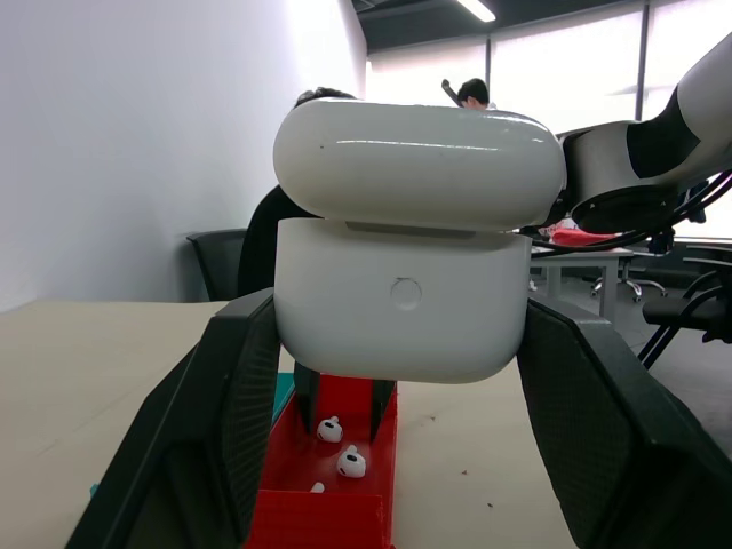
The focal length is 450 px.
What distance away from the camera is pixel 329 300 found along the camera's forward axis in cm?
8.6

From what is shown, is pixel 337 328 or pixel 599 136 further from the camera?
pixel 599 136

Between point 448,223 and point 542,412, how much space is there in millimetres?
39

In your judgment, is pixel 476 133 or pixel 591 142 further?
pixel 591 142

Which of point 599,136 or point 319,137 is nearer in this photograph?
point 319,137

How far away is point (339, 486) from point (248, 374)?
22.6 centimetres

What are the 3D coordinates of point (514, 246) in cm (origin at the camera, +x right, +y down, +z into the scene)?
(2.8, -0.6, 8.5)

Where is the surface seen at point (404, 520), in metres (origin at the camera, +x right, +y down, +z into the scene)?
(0.020, 0.130, 0.237)

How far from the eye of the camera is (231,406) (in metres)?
0.065

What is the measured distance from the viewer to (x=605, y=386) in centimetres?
6.3

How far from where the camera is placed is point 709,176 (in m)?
0.313

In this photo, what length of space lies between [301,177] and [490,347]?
1.83 inches

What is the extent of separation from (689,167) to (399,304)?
1.034 ft

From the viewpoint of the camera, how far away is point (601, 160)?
1.084 ft

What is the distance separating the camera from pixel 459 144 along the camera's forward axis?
0.074 m

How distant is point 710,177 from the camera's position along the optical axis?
1.050 feet

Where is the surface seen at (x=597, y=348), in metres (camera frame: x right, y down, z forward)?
(0.036, 0.011, 0.069)

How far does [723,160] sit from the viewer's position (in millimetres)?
295

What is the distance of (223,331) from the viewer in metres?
0.075

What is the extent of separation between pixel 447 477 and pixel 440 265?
0.234 meters

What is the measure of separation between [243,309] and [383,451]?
0.237 meters
